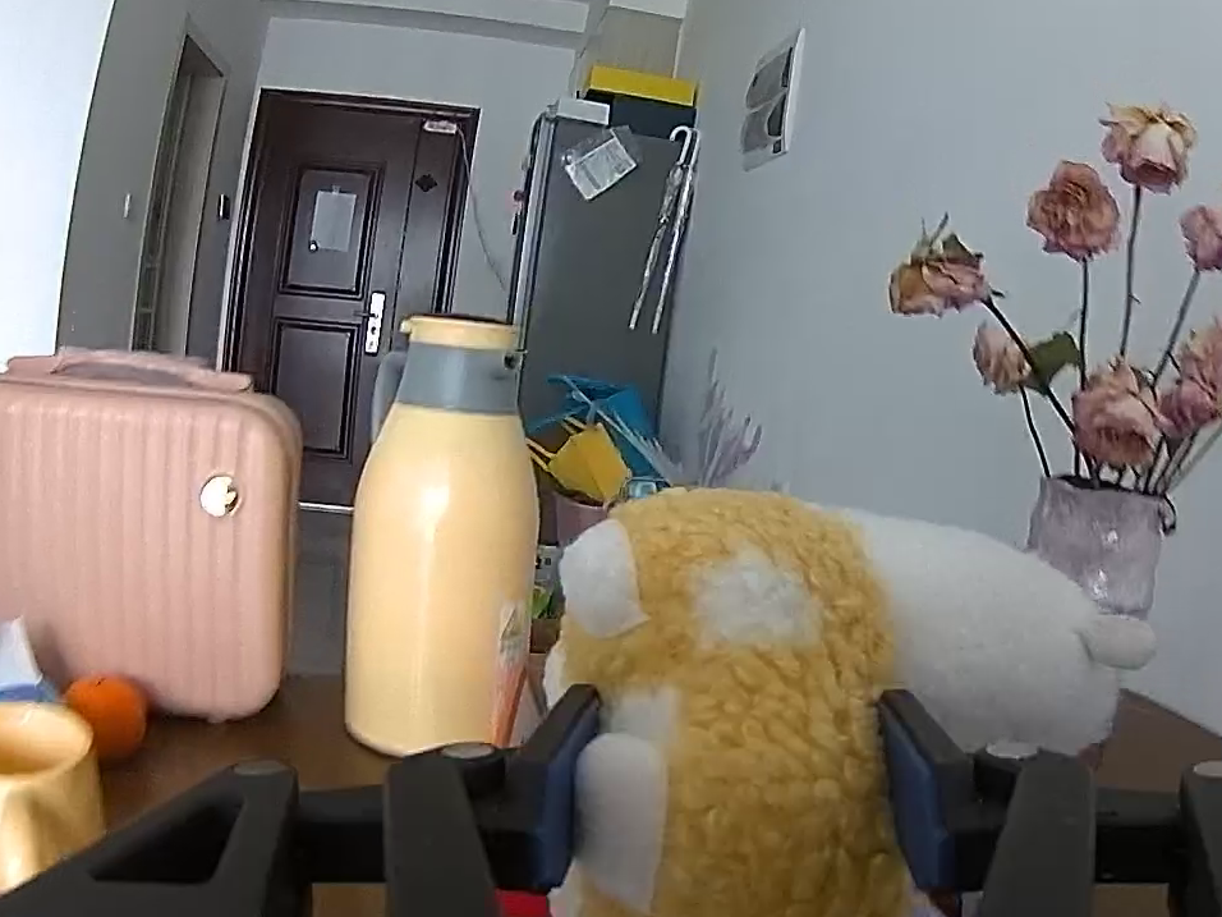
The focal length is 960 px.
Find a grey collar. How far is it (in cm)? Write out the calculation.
Location: (459, 379)
Edges: (400, 374), (518, 382)
Span in the image = √((518 - 400)² + (382 - 374)²) = 118 px
Real span ≈ 8.5 cm
Depth = focal length · real span / span in the image = 960 · 8.5 / 118 = 69.2 cm
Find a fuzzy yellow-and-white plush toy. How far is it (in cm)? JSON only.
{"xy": [752, 719], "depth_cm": 11.6}
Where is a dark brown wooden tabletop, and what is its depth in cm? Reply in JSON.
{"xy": [1174, 744], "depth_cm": 85.1}
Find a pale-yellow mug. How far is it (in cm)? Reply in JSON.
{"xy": [19, 815], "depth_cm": 33.3}
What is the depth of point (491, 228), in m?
4.664
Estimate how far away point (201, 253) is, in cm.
373.4
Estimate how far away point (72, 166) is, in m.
2.159
